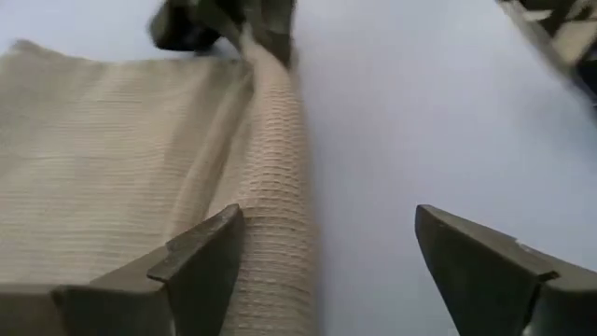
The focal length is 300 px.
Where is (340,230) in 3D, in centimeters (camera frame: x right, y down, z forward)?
(2.0, 3.0, 15.3)

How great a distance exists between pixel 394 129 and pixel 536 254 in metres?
0.142

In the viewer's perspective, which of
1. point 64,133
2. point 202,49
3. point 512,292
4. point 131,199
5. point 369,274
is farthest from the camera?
point 202,49

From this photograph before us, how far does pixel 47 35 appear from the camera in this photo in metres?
0.339

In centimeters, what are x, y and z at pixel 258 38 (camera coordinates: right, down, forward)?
(-3.0, -9.6, 21.8)

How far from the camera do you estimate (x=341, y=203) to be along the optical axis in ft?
0.538

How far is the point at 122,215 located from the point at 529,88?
0.291 m

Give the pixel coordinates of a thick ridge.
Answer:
(279, 177)

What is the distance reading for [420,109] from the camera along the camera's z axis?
21.6 cm

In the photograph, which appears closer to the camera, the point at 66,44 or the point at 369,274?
the point at 369,274

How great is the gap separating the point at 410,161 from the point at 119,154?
18.7cm

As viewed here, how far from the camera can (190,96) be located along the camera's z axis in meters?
0.236

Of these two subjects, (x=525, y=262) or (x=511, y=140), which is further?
(x=511, y=140)

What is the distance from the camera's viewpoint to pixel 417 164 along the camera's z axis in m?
0.180

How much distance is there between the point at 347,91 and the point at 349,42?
0.271 ft

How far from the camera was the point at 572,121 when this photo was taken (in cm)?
19.8

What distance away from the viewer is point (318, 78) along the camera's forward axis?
249 millimetres

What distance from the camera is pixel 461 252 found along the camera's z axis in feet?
0.264
